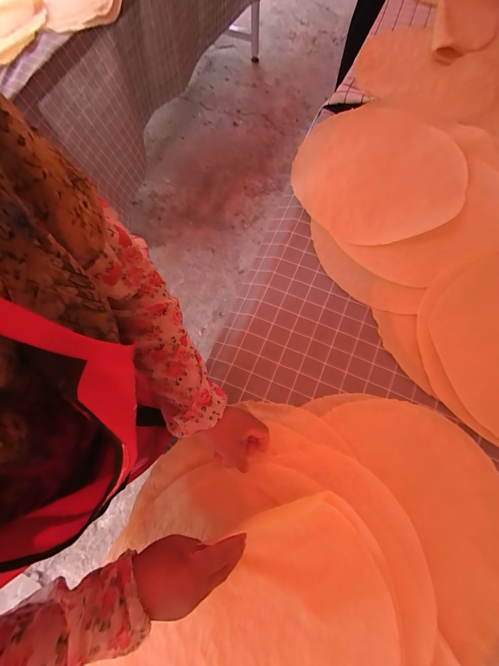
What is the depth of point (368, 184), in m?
0.56
